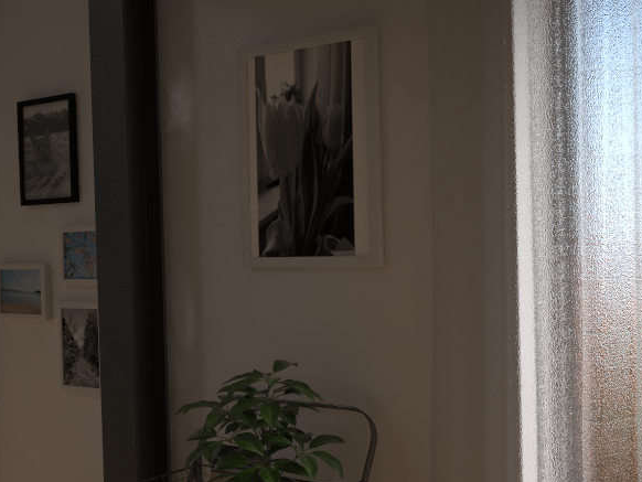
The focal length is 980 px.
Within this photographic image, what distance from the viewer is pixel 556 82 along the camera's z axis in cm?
209

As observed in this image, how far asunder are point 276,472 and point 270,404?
15 cm

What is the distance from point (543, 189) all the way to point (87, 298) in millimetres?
1478

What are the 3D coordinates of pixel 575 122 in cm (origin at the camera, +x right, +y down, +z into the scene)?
(52, -24, 210)

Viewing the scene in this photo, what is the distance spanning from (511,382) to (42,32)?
184 cm

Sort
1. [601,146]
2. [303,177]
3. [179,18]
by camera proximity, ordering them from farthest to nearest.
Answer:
[179,18]
[303,177]
[601,146]

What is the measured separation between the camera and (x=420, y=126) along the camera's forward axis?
2310 mm

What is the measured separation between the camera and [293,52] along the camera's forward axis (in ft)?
8.15

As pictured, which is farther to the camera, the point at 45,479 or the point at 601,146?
the point at 45,479

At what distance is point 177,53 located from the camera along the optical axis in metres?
2.72

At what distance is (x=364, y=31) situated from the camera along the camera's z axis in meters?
2.36

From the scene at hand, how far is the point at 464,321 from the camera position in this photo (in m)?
2.22

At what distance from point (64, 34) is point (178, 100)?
528mm

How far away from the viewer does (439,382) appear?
222 cm

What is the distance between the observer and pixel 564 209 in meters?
2.10

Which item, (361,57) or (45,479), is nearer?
(361,57)

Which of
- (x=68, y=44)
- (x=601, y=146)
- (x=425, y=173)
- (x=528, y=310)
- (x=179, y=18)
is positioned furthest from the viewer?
(x=68, y=44)

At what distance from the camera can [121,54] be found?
2.60 metres

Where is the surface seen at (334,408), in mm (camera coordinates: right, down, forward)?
(33, 416, 2425)

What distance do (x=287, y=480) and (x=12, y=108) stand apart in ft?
5.23

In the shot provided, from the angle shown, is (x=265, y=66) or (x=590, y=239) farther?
(x=265, y=66)

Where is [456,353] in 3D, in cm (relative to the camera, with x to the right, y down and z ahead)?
(30, 25, 221)

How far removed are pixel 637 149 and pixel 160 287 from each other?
132 centimetres
